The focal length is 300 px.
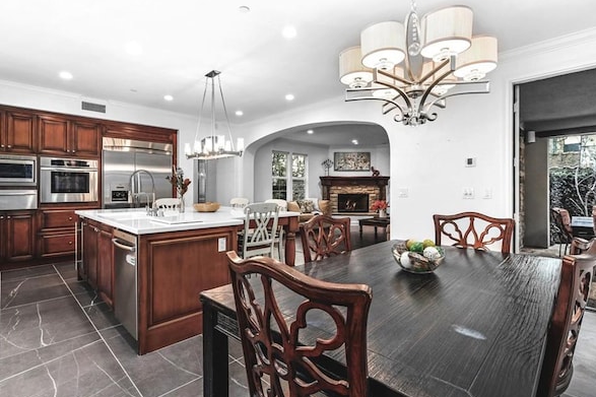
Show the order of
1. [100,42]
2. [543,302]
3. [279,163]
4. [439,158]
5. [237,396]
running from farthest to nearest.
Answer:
[279,163]
[439,158]
[100,42]
[237,396]
[543,302]

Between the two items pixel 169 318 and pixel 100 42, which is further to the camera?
pixel 100 42

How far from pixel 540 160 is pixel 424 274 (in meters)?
6.47

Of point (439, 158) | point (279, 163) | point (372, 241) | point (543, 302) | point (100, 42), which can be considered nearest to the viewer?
point (543, 302)

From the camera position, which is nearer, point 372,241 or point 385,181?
point 372,241

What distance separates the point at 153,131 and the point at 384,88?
4.62 meters

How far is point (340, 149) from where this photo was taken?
9965mm

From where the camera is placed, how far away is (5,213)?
4121 mm

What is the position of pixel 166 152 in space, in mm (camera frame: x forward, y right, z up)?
(5633, -2471, 855)

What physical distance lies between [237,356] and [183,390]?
427mm

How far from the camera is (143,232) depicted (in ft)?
6.76

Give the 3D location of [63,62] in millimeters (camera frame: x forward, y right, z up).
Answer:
(3451, -2710, 1571)

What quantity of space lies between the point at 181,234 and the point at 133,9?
186 cm

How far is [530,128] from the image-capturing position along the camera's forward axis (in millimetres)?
6125

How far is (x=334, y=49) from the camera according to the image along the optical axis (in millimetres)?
3136

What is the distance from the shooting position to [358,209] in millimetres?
9822

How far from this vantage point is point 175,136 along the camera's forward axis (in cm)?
584

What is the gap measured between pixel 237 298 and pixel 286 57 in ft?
10.1

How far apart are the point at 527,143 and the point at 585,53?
3.90m

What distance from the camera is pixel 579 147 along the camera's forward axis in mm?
5938

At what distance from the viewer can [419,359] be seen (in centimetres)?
78

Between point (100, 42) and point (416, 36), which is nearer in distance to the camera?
point (416, 36)

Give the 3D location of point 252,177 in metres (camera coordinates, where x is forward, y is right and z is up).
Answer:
(7.01, -1.06, 0.49)
